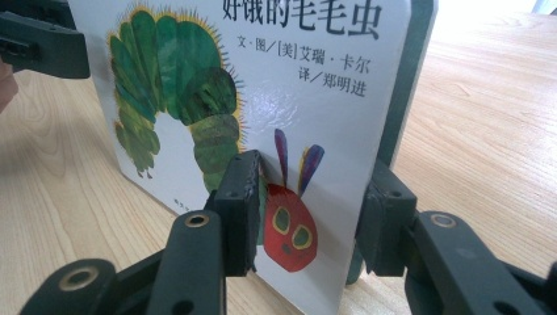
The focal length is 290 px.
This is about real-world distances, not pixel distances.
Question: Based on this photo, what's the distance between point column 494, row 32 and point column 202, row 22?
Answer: 36.3 centimeters

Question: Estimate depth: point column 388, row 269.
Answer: 7.4 centimeters

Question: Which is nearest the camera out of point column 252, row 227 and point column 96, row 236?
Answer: Point column 252, row 227

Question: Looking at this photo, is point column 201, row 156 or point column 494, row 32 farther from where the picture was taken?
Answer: Point column 494, row 32

